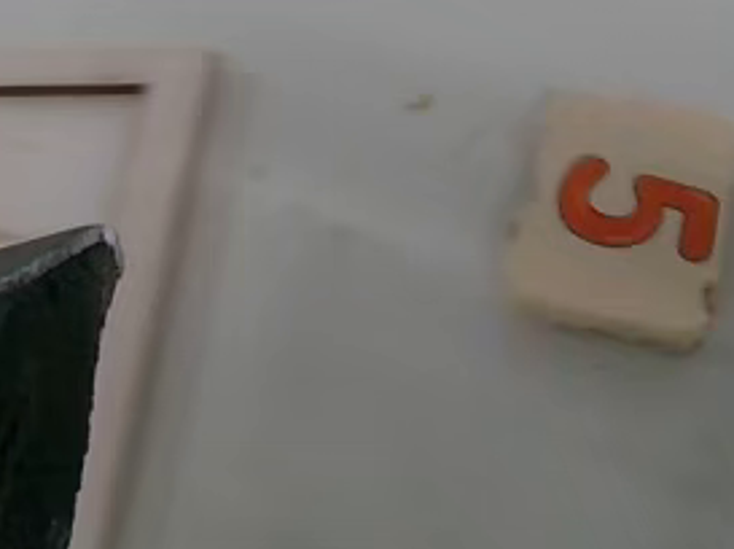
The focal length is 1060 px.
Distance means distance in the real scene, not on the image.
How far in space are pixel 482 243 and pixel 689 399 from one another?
0.04m

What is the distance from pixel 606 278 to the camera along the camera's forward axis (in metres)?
0.14

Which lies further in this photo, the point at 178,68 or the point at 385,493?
the point at 178,68

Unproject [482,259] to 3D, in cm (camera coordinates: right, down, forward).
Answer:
(1.6, -0.2, 14.3)

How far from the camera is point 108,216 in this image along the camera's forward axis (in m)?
0.15

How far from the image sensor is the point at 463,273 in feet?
0.47

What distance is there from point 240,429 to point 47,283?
55 mm

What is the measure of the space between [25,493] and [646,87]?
11.1 centimetres

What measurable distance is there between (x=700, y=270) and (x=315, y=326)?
52 mm

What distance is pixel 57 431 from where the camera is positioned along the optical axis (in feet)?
0.28

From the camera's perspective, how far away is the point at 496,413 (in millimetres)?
132

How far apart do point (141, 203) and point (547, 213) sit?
0.195ft

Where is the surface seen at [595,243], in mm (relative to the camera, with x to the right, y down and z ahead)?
(31, -4, 141)

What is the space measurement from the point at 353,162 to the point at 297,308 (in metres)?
0.03

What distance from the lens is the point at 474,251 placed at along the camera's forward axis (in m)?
0.14

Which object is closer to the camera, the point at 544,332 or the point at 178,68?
the point at 544,332

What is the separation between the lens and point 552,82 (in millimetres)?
157

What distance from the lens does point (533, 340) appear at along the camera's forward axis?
0.14 meters

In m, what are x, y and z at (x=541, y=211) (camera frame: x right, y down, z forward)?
(0.024, -0.009, 0.146)

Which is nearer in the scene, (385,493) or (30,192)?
(385,493)

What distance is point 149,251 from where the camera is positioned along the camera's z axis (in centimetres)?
15.0
